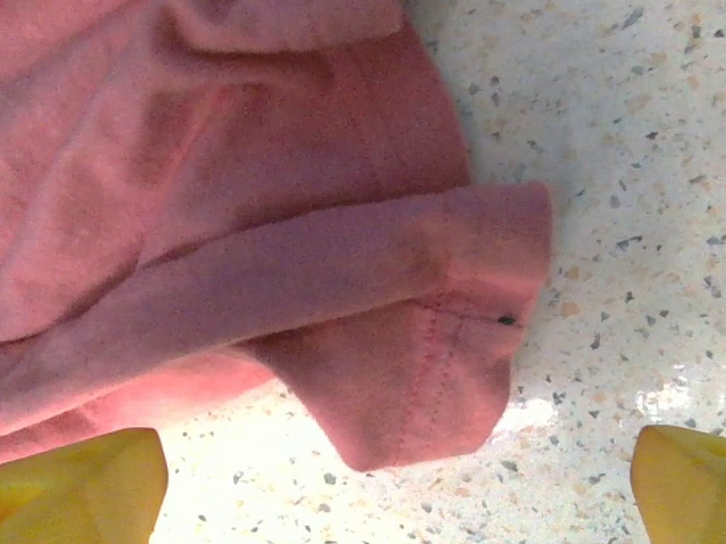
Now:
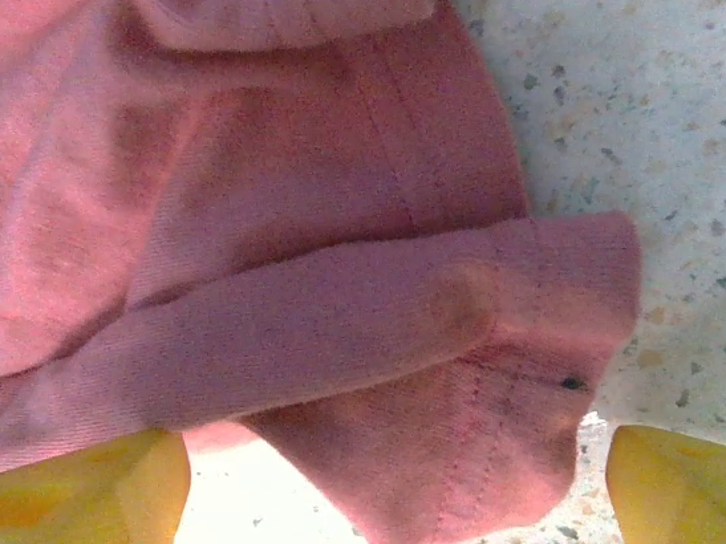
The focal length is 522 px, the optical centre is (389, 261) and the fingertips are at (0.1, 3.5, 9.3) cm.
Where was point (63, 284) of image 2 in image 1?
[78, 251]
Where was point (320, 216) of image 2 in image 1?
[307, 188]
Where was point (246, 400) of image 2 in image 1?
[248, 327]
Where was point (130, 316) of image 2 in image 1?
[143, 272]
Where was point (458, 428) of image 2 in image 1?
[417, 360]
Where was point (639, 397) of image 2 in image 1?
[562, 342]
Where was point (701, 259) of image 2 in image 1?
[604, 227]
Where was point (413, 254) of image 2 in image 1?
[382, 211]
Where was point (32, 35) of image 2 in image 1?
[62, 41]
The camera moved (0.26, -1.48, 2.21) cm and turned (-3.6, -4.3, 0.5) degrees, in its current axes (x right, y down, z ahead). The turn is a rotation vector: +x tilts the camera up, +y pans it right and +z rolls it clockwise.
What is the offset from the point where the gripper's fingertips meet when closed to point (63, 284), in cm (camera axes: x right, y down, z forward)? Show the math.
In image 1: (78, 251)
Lens distortion: small
Corrected for the turn = (78, 251) rotated by (3.6, 4.3, -0.5) degrees = (128, 222)
Disparity in x = 128 − 63 = 65 px
Pixels from centre = 128 − 389 = -261 px
Depth = (focal length × move right − pixels from centre × move ahead) / disparity = (522 × 0.26 − (-261) × 2.21) / 65 = (135.72 − (-576.81)) / 65 = 712.53 / 65 = 11.0 cm
Right of the camera = (x − centre x) × depth / focal length = (63 − 389) × 11.0 / 522 = -6.9 cm
Down from the camera = (y − centre y) × depth / focal length = (284 − 261) × 11.0 / 522 = 0.5 cm
Offset = (right, down, depth) − fingertips = (-6.9, 0.5, 11.0) − (0.1, 3.5, 9.3) = (-7.0, -3.0, 1.7) cm
Between the fingers? no
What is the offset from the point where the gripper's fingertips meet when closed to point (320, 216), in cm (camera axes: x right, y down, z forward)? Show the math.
In image 1: (307, 188)
Lens distortion: small
Corrected for the turn = (307, 188) rotated by (3.6, 4.3, -0.5) degrees = (345, 156)
Disparity in y = 156 − 216 = -60 px
Pixels from centre = 156 − 261 = -105 px
Depth = (focal length × move down − pixels from centre × move ahead) / disparity = (522 × (-1.48) − (-105) × 2.21) / (-60) = (-772.56 − (-232.05)) / (-60) = -540.51 / (-60) = 9.0 cm
Right of the camera = (x − centre x) × depth / focal length = (320 − 389) × 9.0 / 522 = -1.2 cm
Down from the camera = (y − centre y) × depth / focal length = (216 − 261) × 9.0 / 522 = -0.8 cm
Offset = (right, down, depth) − fingertips = (-1.2, -0.8, 9.0) − (0.1, 3.5, 9.3) = (-1.3, -4.3, -0.3) cm
Between the fingers? no
